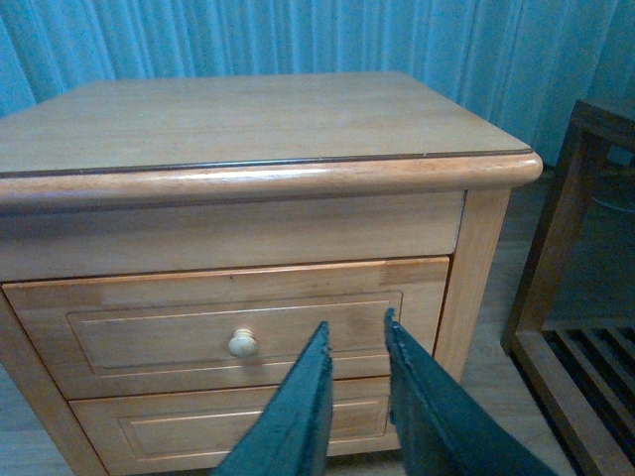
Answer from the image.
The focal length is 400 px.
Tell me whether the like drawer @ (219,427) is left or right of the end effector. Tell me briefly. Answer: Going by the photo, left.
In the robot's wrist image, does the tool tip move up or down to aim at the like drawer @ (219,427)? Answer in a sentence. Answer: Go down.
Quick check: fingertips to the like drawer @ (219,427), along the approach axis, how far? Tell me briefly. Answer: Looks like 20 cm.
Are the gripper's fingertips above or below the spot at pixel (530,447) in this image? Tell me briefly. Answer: The gripper's fingertips appear above the spot at pixel (530,447) in the image.
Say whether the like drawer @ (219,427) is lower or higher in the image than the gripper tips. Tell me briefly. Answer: In the image, the like drawer @ (219,427) appears lower than the gripper tips.
